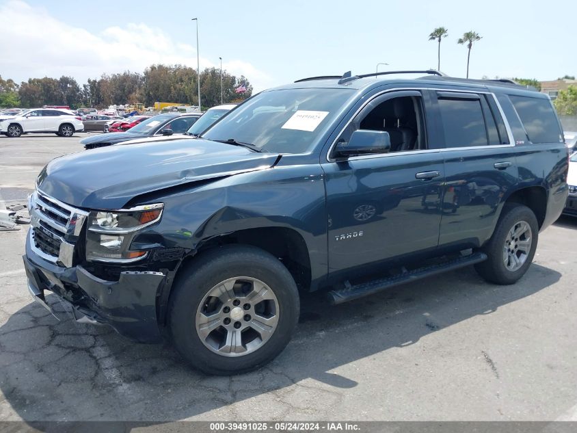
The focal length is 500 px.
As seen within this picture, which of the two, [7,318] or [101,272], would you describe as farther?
[7,318]

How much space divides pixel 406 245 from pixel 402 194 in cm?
44

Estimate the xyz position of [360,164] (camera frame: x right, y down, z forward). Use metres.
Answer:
(0.53, -0.38, 3.67)

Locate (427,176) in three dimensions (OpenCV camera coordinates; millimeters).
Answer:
(1138, -324, 4056)

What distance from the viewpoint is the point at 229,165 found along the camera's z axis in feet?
10.5

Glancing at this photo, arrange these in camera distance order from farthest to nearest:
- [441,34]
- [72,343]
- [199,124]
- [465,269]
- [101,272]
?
[441,34], [199,124], [465,269], [72,343], [101,272]

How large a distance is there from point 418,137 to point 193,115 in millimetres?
9359

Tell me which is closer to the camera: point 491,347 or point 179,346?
point 179,346

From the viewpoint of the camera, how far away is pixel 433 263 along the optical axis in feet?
17.2

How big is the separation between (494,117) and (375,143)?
6.26 feet

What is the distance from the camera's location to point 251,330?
3.38 m

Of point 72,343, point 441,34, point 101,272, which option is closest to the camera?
point 101,272

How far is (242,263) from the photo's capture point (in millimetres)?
3117

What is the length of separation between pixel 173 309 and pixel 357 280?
80.6 inches

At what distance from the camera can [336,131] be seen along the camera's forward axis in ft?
12.0

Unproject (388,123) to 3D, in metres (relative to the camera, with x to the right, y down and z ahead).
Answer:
(0.95, -0.88, 4.70)

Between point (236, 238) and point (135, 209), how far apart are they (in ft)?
2.58

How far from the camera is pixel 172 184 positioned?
9.67 ft

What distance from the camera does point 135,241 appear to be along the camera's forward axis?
111 inches

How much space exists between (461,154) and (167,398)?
3101 millimetres

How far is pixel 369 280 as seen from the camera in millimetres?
4211

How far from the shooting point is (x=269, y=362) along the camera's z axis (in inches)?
135

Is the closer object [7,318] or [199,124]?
[7,318]
